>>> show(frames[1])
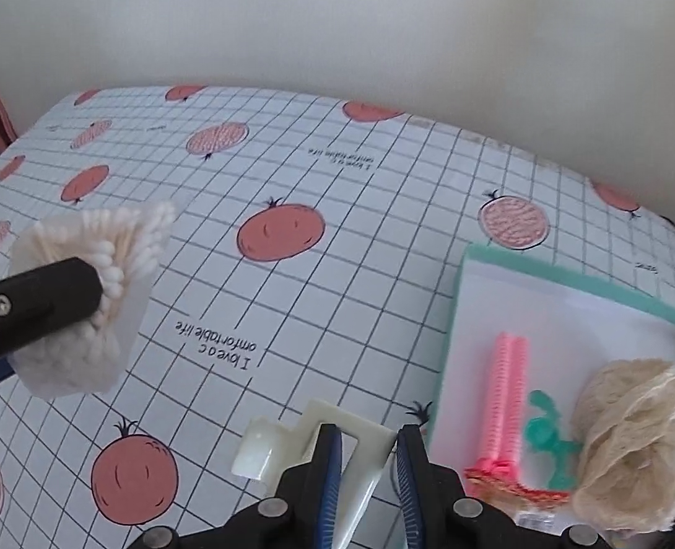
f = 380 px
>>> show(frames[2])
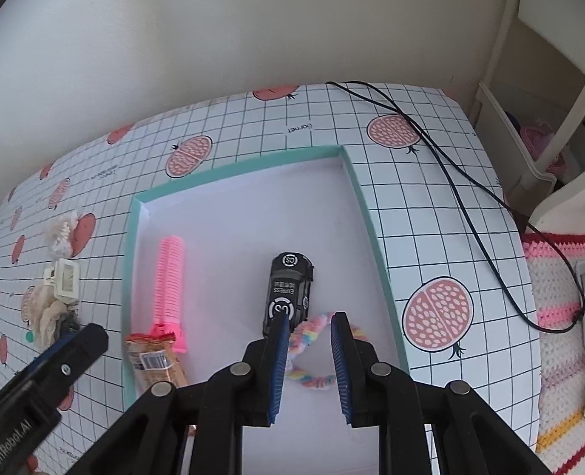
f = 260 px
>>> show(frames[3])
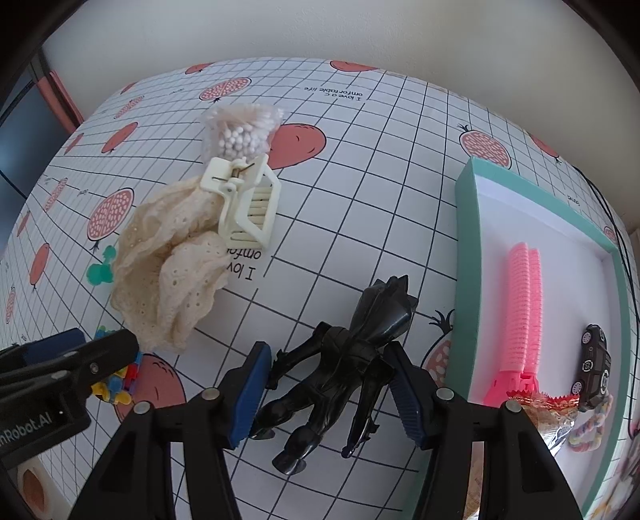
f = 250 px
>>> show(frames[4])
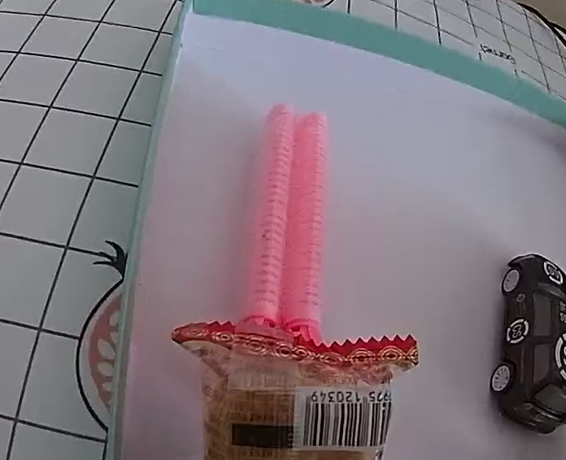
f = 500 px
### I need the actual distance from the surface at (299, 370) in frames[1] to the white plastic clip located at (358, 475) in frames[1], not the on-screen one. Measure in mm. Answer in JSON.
{"estimate_mm": 130}

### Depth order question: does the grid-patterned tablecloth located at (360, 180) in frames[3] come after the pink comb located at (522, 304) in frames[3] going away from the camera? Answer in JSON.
{"estimate": true}

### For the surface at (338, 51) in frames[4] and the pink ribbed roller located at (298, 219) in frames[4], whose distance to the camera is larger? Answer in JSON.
{"estimate": "surface at (338, 51) in frames[4]"}

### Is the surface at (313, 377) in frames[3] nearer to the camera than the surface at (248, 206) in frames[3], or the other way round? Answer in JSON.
{"estimate": "surface at (313, 377) in frames[3]"}

